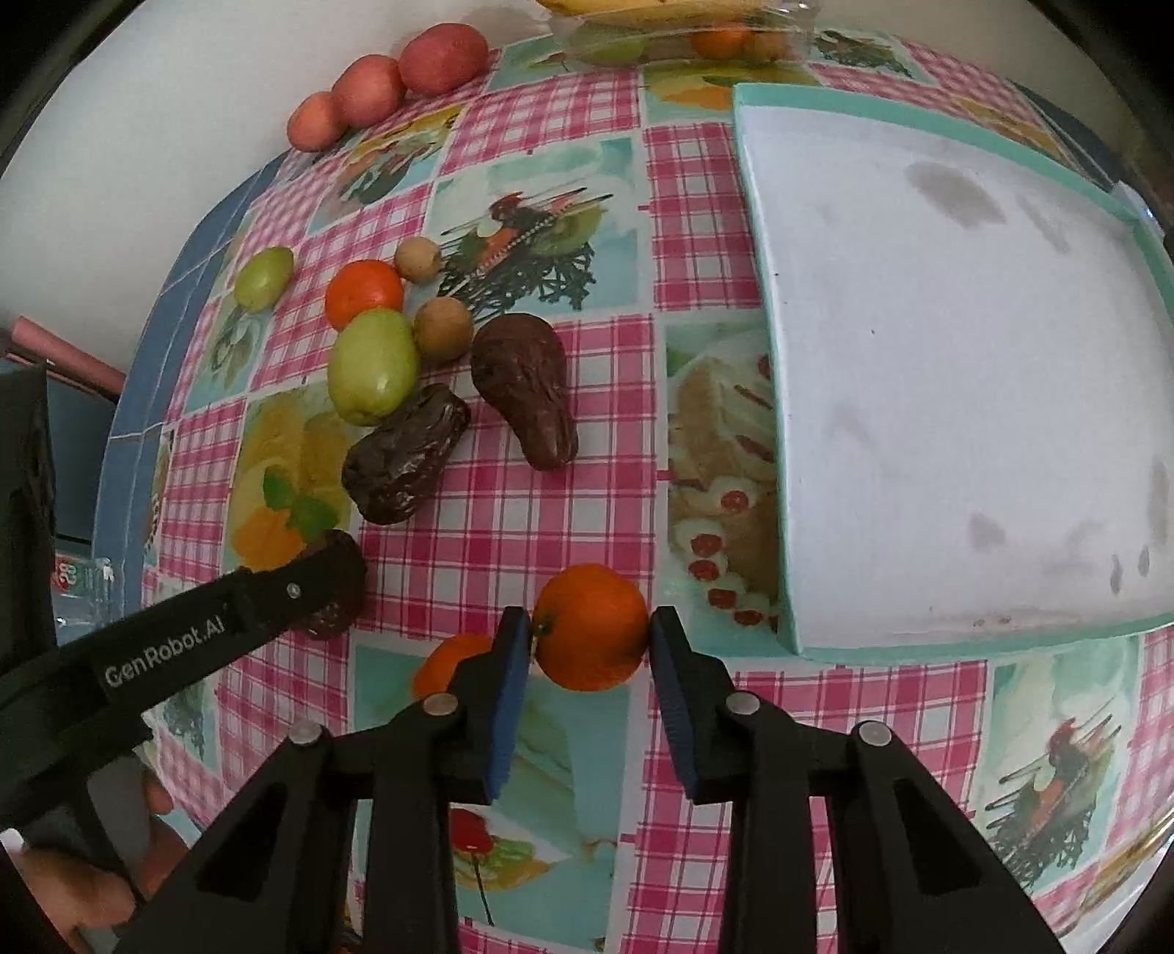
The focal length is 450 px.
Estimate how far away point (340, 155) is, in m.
0.265
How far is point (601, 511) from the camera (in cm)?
14.8
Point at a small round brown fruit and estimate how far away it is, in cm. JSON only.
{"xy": [442, 332], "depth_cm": 15.8}
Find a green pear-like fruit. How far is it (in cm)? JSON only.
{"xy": [373, 365], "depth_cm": 14.9}
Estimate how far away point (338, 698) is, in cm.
16.0
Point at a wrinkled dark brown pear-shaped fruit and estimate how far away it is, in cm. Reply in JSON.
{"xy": [519, 359], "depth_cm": 13.3}
